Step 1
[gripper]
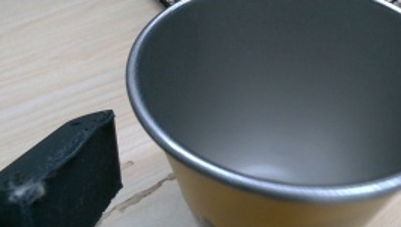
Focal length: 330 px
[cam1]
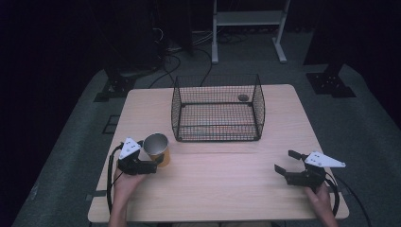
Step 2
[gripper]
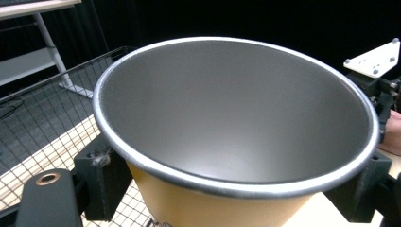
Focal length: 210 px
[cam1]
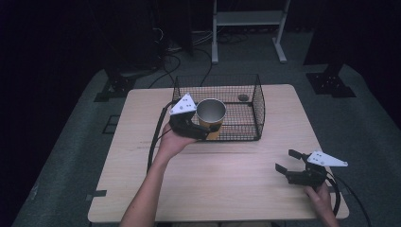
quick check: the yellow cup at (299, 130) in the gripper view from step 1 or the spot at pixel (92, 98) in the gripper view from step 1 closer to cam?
the yellow cup at (299, 130) in the gripper view from step 1
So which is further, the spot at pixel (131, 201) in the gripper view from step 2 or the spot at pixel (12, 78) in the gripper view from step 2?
the spot at pixel (12, 78) in the gripper view from step 2
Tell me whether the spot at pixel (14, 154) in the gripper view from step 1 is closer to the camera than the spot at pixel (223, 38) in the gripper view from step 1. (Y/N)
N
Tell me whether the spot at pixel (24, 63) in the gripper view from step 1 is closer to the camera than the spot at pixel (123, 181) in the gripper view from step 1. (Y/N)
N
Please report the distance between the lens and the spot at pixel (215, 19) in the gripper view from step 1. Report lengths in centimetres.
approx. 9.9 centimetres
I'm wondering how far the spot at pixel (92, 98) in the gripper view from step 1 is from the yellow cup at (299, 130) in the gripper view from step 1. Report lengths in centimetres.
approx. 16.2 centimetres
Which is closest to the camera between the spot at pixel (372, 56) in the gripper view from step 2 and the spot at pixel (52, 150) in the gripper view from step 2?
the spot at pixel (372, 56) in the gripper view from step 2
